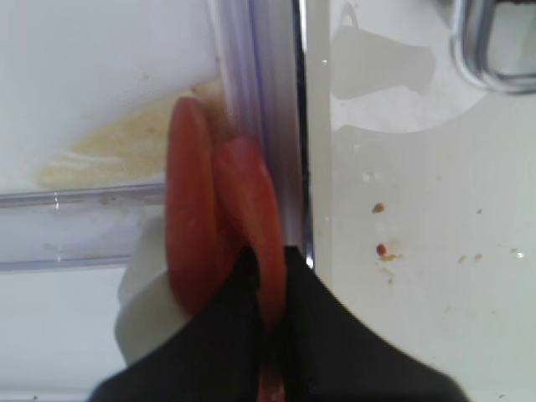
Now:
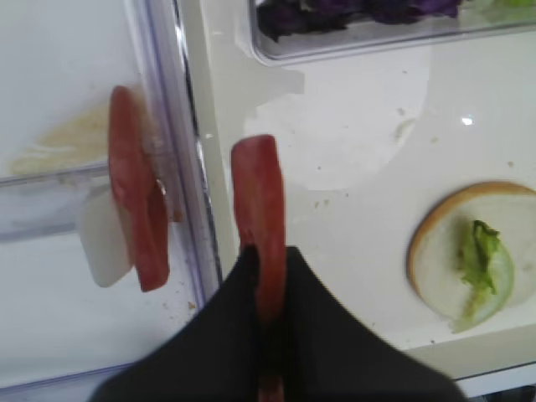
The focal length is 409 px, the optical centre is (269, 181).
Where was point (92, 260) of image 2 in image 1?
hidden
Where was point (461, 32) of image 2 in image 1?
out of view
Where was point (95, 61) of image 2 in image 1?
[152, 35]
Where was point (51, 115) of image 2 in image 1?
[89, 114]
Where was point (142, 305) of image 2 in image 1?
hidden
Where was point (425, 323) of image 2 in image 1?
out of view
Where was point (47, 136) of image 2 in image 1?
[84, 141]
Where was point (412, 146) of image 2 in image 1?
out of view
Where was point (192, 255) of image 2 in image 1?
hidden
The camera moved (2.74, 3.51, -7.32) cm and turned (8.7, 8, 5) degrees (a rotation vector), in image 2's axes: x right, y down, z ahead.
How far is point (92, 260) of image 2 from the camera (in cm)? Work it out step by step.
In image 1: hidden, so can't triangulate
Depth ≈ 16.5 cm
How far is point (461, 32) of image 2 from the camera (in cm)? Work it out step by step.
In image 1: out of view, so can't triangulate
Depth ≈ 19.5 cm
